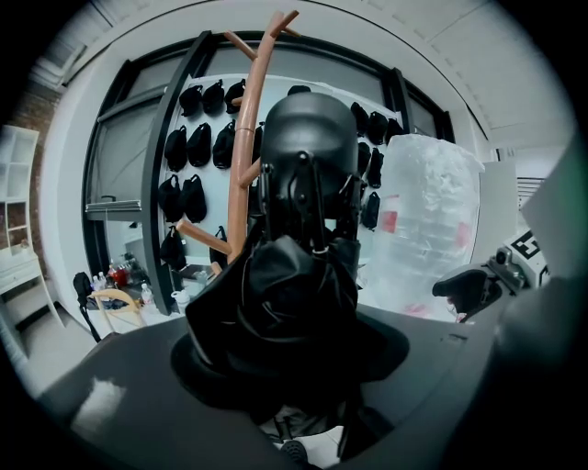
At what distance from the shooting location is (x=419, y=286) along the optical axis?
24.4cm

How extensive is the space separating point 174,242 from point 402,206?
1.04 m

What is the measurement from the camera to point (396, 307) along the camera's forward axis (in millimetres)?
292

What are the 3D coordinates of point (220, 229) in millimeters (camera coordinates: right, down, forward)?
(-411, -25, 727)

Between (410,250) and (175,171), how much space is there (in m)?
1.10

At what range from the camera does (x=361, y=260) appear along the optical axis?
0.92 meters

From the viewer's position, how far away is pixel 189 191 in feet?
1.92

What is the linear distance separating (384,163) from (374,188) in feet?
1.93

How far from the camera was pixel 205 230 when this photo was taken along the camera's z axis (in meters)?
0.73

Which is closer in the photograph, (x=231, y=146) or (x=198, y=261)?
(x=231, y=146)

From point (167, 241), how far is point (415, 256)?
3.505ft

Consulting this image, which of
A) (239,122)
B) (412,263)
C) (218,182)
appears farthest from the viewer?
(218,182)

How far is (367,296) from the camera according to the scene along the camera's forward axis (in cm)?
40.2

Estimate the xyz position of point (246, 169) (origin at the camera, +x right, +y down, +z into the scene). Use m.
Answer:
(-0.073, -0.101, 0.197)

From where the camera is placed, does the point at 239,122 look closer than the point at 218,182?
Yes

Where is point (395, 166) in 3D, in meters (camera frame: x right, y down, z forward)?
(0.264, -0.177, 0.294)

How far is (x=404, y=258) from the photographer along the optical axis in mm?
272

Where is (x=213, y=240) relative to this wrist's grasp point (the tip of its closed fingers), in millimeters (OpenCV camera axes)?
(-127, -45, 79)

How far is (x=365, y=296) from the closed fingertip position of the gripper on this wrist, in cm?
39.7

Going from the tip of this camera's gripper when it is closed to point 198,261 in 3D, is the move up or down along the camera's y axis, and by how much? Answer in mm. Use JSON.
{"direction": "down", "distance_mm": 113}

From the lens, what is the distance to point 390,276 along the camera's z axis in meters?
0.31

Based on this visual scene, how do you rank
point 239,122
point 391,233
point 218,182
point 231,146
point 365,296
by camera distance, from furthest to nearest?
point 218,182 > point 231,146 > point 365,296 > point 391,233 > point 239,122

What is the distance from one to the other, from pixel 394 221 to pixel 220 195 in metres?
0.80

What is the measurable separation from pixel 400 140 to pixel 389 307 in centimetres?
44.9

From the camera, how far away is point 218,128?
2.076ft

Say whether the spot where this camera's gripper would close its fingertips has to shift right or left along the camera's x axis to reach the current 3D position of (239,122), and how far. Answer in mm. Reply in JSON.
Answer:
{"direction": "left", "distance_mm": 99}

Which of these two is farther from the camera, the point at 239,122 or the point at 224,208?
the point at 224,208
